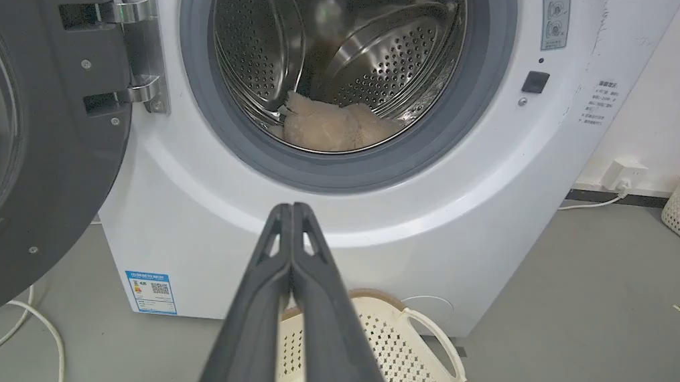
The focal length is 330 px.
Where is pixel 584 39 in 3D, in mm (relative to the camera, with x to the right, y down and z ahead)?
(247, -154, 359)

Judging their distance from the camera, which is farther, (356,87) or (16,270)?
(356,87)

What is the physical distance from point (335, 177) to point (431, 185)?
12.6cm

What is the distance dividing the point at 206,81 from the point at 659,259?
1.243m

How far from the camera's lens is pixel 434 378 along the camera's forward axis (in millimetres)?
463

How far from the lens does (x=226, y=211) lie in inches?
17.34

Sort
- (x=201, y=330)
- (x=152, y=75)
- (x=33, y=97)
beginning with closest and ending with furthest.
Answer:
(x=33, y=97) → (x=152, y=75) → (x=201, y=330)

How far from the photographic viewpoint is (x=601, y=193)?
1.131m

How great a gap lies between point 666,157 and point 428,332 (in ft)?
3.460

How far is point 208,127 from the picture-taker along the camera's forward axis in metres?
0.389

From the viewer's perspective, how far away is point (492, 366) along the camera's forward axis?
0.623 meters

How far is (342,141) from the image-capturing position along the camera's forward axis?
0.568 metres

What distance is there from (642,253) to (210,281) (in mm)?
1170

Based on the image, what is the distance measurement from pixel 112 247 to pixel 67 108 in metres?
0.261

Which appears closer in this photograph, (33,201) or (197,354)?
(33,201)

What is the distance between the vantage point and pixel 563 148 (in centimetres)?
41.0

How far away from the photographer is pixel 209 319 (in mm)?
584

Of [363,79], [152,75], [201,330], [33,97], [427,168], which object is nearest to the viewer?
[33,97]

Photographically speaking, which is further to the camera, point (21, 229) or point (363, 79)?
point (363, 79)

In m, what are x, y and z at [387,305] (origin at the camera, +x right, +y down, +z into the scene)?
(0.074, 0.182, 0.519)

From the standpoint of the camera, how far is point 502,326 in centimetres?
70.2

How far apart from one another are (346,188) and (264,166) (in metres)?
0.113

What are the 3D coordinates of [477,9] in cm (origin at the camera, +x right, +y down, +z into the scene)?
(13.8, -18.4, 35.6)
